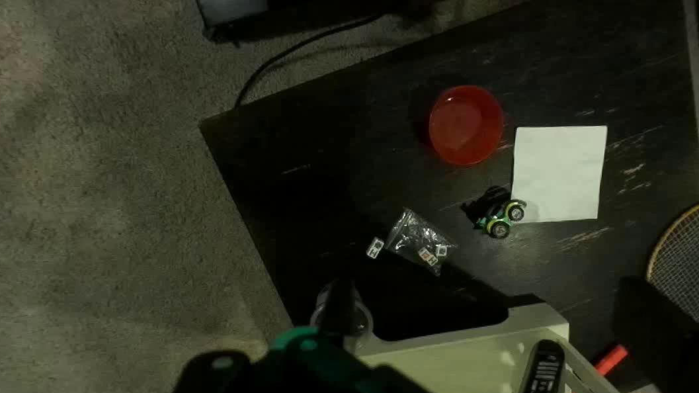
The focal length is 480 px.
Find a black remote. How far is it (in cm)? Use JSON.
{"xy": [540, 389], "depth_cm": 85.4}
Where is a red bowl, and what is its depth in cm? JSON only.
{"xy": [467, 116], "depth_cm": 79.8}
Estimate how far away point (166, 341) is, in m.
1.272
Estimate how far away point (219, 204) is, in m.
1.202
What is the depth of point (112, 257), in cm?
119.5
